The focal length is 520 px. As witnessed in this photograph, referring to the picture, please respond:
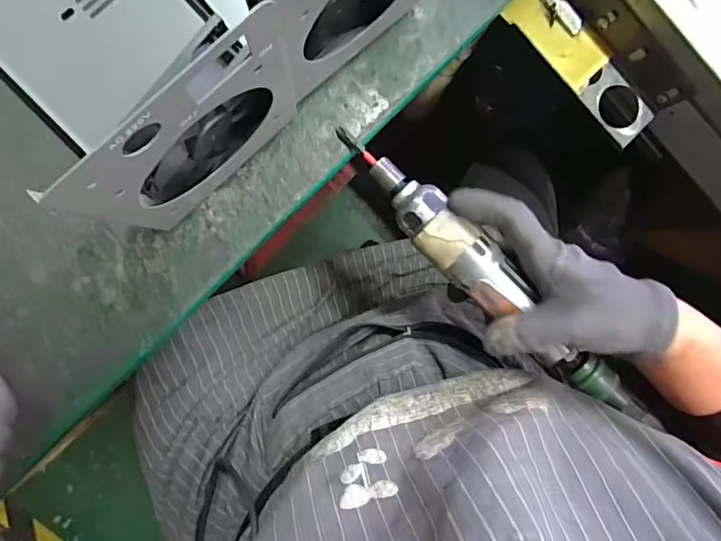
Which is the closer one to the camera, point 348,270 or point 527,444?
point 527,444

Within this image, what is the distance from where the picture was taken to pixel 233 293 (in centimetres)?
52.6

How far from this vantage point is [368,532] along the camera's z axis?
0.864 ft

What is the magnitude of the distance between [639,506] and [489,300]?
5.35 inches

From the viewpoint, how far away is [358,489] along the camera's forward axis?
0.286 meters

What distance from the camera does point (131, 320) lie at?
353 millimetres

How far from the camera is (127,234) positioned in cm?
35.2

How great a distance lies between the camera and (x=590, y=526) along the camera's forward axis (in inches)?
9.12

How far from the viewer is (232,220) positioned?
14.02 inches

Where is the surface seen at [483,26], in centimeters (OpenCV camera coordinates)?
(9.0, -17.9, 37.4)

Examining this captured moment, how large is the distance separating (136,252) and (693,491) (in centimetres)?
35.0

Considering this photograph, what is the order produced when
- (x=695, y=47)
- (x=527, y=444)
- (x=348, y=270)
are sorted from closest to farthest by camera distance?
1. (x=527, y=444)
2. (x=695, y=47)
3. (x=348, y=270)

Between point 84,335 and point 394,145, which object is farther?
point 394,145

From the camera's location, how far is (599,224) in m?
1.024

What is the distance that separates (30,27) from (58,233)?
0.418 ft

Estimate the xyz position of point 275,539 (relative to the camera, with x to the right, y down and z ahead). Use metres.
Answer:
(-0.043, 0.138, 0.268)

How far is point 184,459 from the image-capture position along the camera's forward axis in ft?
1.564

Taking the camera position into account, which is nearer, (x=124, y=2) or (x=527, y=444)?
(x=527, y=444)

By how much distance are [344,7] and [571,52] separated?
0.245 m

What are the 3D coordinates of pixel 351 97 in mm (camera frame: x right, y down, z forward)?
(-6, -121, 362)

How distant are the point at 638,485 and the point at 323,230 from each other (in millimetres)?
764

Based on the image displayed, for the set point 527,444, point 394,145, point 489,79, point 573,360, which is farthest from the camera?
point 394,145

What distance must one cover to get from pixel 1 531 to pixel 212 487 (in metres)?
0.919
